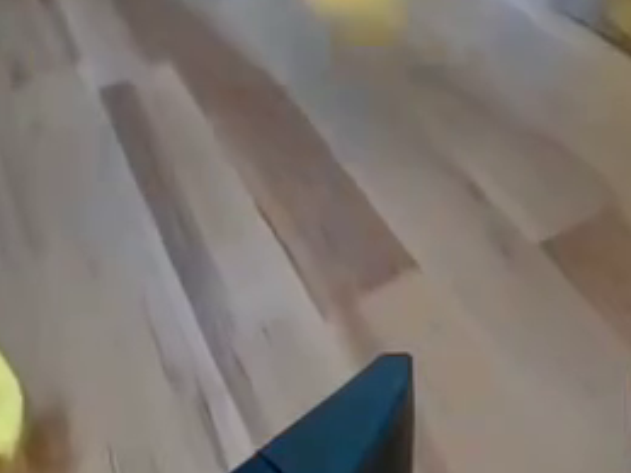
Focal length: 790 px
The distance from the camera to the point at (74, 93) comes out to 48.6 centimeters.
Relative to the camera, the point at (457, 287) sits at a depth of 30.8 centimeters.
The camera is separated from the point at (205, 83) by 45.8 centimeters.
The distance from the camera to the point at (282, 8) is 49.6 centimeters.
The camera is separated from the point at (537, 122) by 36.3 centimeters.
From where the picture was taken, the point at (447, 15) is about 44.5 centimeters away.
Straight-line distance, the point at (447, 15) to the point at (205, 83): 14.1 centimeters.
